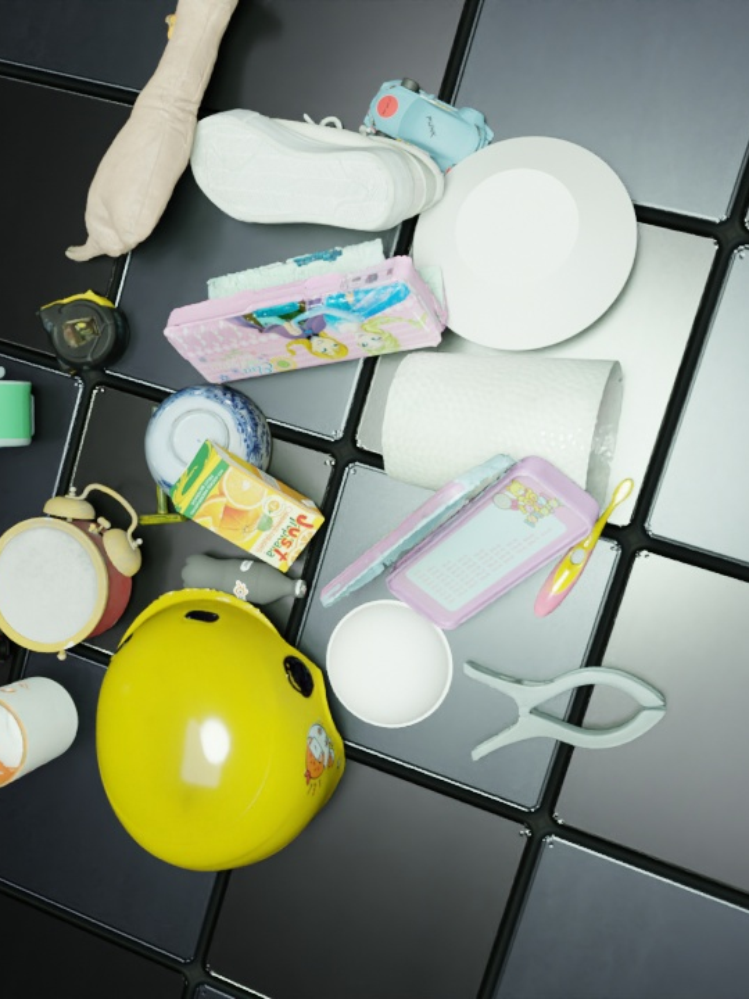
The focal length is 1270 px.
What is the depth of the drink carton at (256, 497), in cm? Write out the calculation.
Opposite edges: (184, 472), (308, 545)
Real span ≈ 12.2 cm
Apparent span = √((308 - 184)² + (545 - 472)²) = 144 px
Depth = focal length × real span / apparent span = 1270 × 12.2 / 144 = 107.6 cm
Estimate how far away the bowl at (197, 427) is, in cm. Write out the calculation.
Opposite edges: (144, 451), (266, 419)
Real span ≈ 11.0 cm
Apparent span = √((266 - 144)² + (451 - 419)²) = 126 px
Depth = focal length × real span / apparent span = 1270 × 11.0 / 126 = 110.9 cm
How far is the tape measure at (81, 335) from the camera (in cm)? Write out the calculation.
Opposite edges: (71, 295), (104, 365)
Real span ≈ 7.0 cm
Apparent span = √((104 - 71)² + (365 - 295)²) = 77 px
Depth = focal length × real span / apparent span = 1270 × 7.0 / 77 = 115.5 cm
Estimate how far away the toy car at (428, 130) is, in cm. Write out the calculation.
Opposite edges: (377, 91), (486, 146)
Real span ≈ 10.1 cm
Apparent span = √((486 - 377)² + (146 - 91)²) = 122 px
Depth = focal length × real span / apparent span = 1270 × 10.1 / 122 = 105.1 cm
